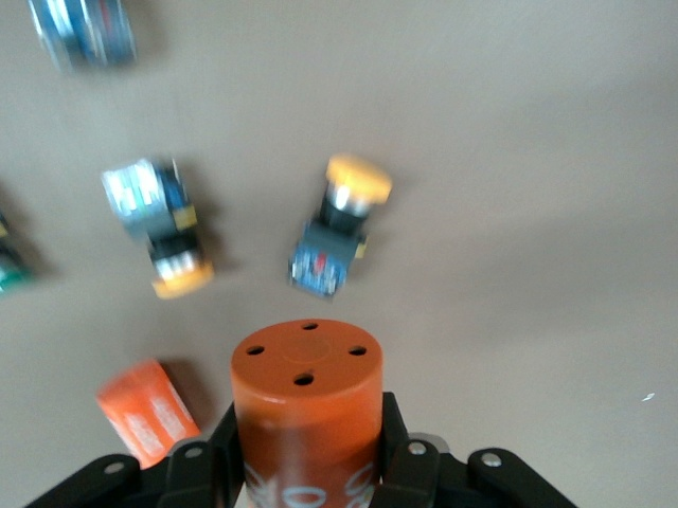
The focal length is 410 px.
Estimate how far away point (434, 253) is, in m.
0.27
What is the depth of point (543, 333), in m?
0.28
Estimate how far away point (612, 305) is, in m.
0.27
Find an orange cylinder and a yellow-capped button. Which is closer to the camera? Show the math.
Orange cylinder: at (304, 376), depth ≈ 10.9 cm
Yellow-capped button: at (368, 184), depth ≈ 22.3 cm
Comparison: 10.9 < 22.3
Closer: orange cylinder
